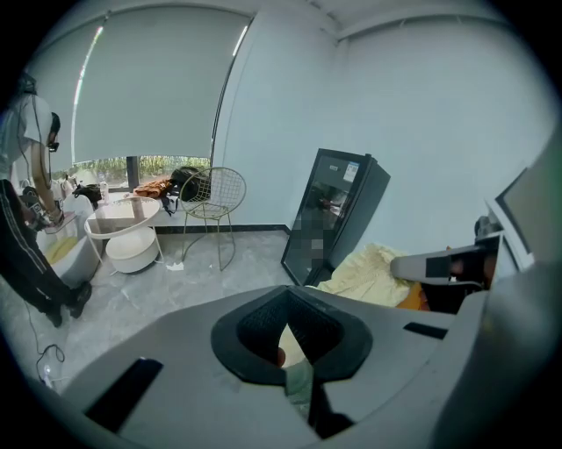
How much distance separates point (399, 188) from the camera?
28.38 inches

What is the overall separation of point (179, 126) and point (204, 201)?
2.399 feet

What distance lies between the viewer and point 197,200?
104.4 centimetres

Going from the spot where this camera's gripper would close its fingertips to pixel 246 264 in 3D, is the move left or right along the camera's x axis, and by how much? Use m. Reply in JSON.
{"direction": "left", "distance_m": 0.342}

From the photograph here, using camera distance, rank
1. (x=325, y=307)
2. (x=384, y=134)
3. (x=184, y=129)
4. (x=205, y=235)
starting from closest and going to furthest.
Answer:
1. (x=325, y=307)
2. (x=384, y=134)
3. (x=184, y=129)
4. (x=205, y=235)

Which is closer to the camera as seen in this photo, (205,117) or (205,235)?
(205,117)

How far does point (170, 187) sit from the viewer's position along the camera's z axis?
1.01 meters

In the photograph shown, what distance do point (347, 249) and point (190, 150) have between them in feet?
5.22

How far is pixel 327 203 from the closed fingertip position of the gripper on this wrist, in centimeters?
72.5

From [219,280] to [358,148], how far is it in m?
1.53

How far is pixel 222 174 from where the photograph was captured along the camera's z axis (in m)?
1.13

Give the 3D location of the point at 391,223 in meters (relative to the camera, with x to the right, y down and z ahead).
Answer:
(0.754, 0.003, 0.784)

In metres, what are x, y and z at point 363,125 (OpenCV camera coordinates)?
(0.658, -0.812, 0.858)

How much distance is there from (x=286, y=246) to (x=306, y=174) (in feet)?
2.77

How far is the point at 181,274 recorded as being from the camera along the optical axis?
2.665ft

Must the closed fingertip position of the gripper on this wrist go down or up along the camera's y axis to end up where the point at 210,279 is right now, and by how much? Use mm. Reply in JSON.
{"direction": "down", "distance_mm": 374}

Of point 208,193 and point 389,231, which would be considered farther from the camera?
point 208,193

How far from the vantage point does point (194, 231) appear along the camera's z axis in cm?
125.0

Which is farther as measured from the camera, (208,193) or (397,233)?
(208,193)

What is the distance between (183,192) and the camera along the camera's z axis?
95.7 centimetres

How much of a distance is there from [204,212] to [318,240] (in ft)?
3.33

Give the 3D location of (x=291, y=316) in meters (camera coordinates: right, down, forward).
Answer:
(0.006, 0.076, 0.095)

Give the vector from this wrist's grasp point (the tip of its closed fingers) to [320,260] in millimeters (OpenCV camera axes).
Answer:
(226, 184, 698)

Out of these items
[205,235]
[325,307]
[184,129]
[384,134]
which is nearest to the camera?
[325,307]

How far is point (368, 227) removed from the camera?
93.4 centimetres

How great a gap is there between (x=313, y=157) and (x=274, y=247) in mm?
1078

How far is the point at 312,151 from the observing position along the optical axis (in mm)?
1340
